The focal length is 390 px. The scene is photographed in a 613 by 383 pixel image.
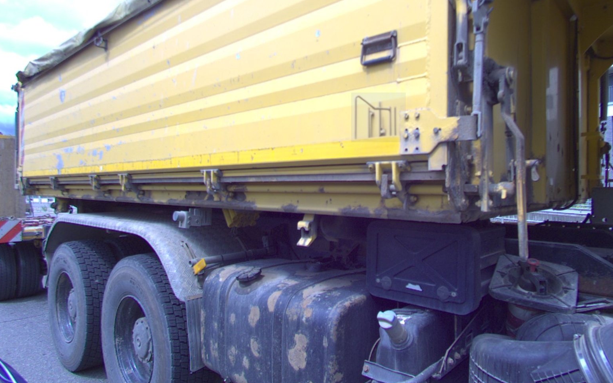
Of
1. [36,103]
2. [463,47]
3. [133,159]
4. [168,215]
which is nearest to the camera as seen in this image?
[463,47]

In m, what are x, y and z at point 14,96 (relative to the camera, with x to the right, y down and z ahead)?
(-3.10, -0.99, 4.36)

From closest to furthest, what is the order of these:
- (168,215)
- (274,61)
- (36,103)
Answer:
(274,61) → (168,215) → (36,103)

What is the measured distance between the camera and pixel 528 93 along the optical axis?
1143 millimetres

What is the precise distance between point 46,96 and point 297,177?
9.61 feet

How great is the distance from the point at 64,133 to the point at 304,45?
8.34ft

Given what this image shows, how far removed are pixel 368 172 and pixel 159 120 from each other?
1.14 metres

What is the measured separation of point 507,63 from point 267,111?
1041 millimetres

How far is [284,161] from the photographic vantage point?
5.08ft

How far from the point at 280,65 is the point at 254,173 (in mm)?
419

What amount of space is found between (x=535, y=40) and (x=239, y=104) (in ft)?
4.09

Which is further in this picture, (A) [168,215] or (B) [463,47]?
(A) [168,215]

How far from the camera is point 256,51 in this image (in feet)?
4.98

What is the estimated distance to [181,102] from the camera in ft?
5.56

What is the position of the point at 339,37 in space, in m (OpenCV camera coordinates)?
(0.11, -0.51, 1.34)

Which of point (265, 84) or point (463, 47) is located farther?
point (265, 84)

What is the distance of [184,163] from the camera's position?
2.12m

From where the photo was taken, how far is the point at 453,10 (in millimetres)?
1093

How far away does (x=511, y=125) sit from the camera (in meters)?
1.23

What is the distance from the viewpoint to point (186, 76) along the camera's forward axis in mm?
1648

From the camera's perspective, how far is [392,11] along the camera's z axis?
3.45 feet

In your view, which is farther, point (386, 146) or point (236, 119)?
point (236, 119)

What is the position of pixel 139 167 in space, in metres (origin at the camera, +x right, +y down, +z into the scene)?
(-1.00, -0.14, 2.41)
